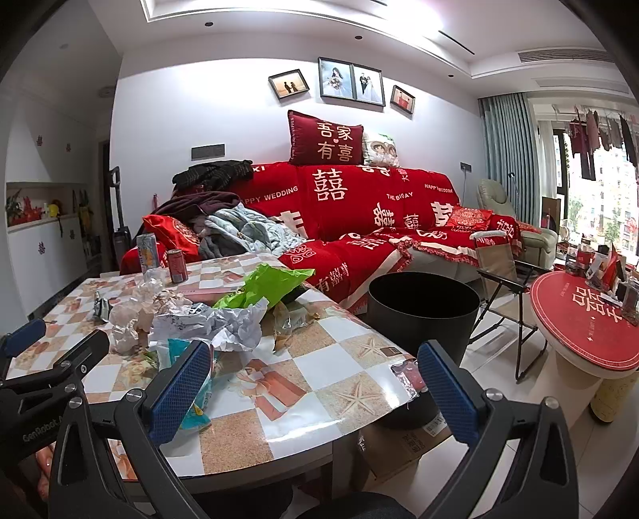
Operator: depth from camera for pixel 407,246
Robot: Pixel 407,246 appears at a camera distance of 1.24 meters.
Operator: how far is it pixel 198,114 to pixel 120,161
Robot: The direct distance between pixel 198,114 and pixel 120,161 works out to 0.70 meters.
Operator: Compute the norm of the vector from pixel 222,122 to pixel 388,395.
Robot: distance from pixel 222,122 to pixel 388,395 is roughly 1.94 meters
Operator: Tell me which of pixel 364,408 and pixel 120,161 is more distant from the lens.
Robot: As for pixel 364,408 and pixel 120,161, the farther away is pixel 120,161.
Operator: Camera-to-pixel 198,114 range?
Robot: Pixel 198,114 lies at roughly 1.42 meters from the camera.
